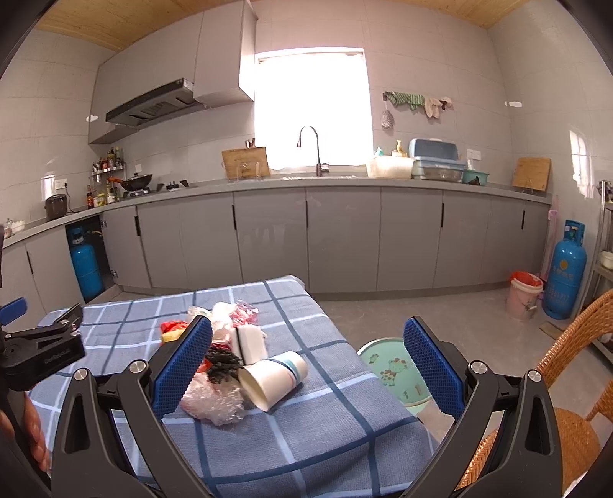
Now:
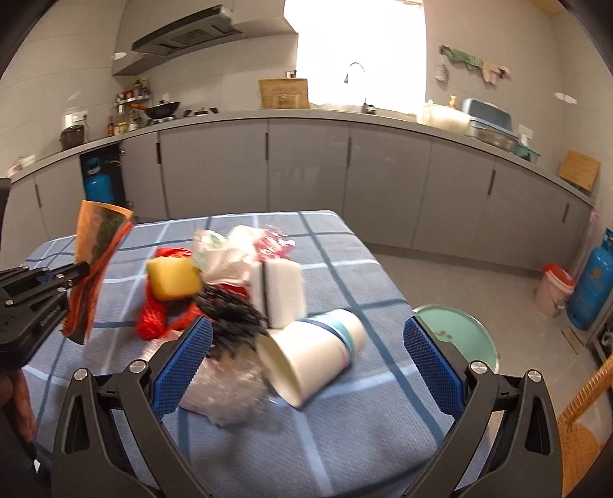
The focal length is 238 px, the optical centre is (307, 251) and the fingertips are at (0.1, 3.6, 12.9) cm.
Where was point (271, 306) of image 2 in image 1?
[244, 354]
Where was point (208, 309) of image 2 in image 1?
[209, 355]
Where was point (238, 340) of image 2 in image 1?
[227, 372]
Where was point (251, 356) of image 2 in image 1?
[235, 382]
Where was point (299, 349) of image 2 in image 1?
[263, 376]
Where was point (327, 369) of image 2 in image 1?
[283, 387]
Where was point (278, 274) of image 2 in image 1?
[247, 335]
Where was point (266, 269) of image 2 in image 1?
[238, 332]
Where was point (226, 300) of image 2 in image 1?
[219, 352]
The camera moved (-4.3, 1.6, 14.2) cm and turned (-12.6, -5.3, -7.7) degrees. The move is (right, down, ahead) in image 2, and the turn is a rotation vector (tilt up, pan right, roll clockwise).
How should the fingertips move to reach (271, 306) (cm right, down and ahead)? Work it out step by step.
In image 1: (244, 354)
Lens distortion: too large to triangulate
Depth by eye ≈ 18.7 cm
Right of the camera ≈ -2.9 cm
Down from the camera ≈ 4.5 cm
From the fingertips = (right, down, depth) - fingertips = (-2.9, 4.5, 18.7) - (0.1, 3.6, 12.9) = (-3.0, 0.9, 5.8) cm
If I closed now, would that point be between the fingertips? no
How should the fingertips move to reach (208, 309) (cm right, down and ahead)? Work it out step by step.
In image 1: (209, 355)
Lens distortion: too large to triangulate
Depth by eye ≈ 13.9 cm
Right of the camera ≈ -6.3 cm
Down from the camera ≈ 3.7 cm
From the fingertips = (right, down, depth) - fingertips = (-6.3, 3.7, 13.9) - (0.1, 3.6, 12.9) = (-6.4, 0.1, 1.0) cm
If I closed now, would that point be between the fingertips? no
